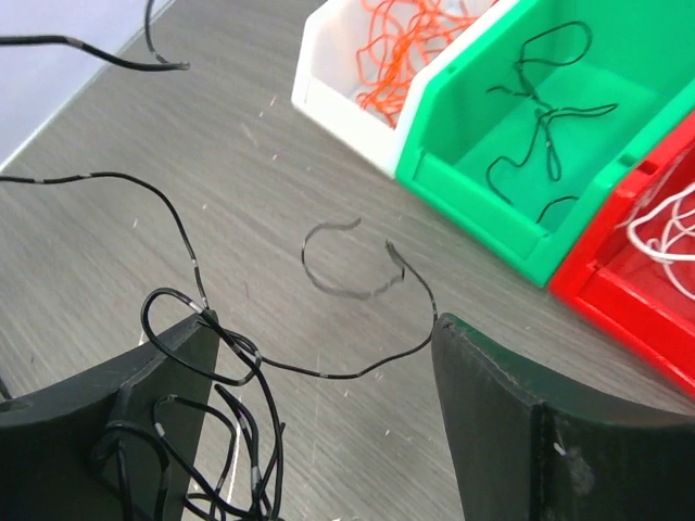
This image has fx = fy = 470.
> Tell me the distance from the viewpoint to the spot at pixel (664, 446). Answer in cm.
4.8 centimeters.
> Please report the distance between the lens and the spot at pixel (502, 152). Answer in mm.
337 millimeters.
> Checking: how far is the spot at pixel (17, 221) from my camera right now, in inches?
18.1 inches.
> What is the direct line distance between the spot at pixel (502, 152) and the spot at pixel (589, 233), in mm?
120 millimeters.
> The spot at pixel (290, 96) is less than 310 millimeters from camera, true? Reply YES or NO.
NO.
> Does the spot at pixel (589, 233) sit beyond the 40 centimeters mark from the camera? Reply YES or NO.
NO.
